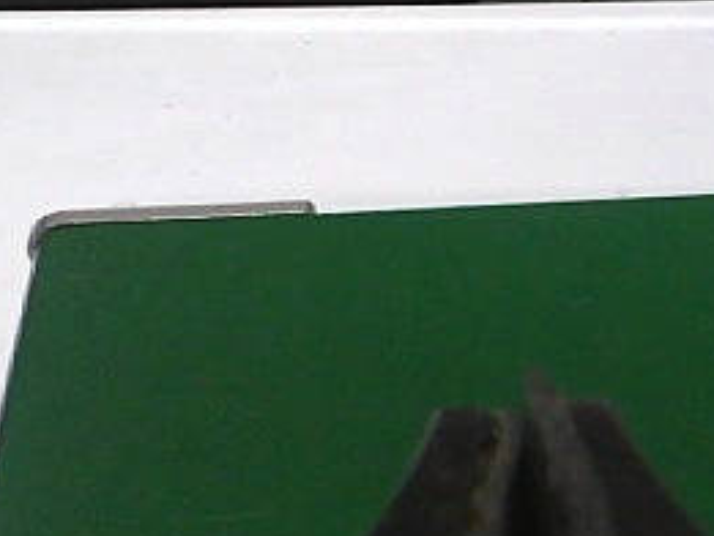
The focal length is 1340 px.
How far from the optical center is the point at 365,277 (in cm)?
37.4

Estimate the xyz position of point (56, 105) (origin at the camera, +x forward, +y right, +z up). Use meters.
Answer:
(0.531, -0.115, 0.063)

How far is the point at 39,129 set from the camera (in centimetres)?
52.2

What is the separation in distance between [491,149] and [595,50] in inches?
2.91

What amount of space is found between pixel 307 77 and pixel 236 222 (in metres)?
0.160

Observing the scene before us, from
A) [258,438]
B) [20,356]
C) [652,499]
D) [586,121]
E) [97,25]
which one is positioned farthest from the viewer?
[97,25]

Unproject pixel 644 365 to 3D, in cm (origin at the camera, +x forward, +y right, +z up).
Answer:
(34.9, 7.5, -2.6)

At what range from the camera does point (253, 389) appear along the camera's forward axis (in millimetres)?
352

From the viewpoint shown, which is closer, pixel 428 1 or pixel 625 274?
pixel 625 274

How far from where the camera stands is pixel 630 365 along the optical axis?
350 mm

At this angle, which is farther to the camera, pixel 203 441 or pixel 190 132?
pixel 190 132

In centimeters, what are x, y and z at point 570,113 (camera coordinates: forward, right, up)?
(51.6, 8.3, 6.0)

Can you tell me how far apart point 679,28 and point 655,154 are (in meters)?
0.079

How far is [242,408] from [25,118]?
223mm

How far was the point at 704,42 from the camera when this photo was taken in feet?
1.777

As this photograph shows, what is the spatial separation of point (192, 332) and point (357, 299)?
1.73 inches

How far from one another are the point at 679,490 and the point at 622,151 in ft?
0.668

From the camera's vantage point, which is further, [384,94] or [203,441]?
[384,94]

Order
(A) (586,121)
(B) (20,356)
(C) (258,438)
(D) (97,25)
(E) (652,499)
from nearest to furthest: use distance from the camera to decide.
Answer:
(E) (652,499) < (C) (258,438) < (B) (20,356) < (A) (586,121) < (D) (97,25)

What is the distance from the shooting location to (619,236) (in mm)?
379

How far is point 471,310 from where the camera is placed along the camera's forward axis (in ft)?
1.195

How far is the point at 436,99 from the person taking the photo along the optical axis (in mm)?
525

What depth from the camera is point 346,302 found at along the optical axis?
1.210ft
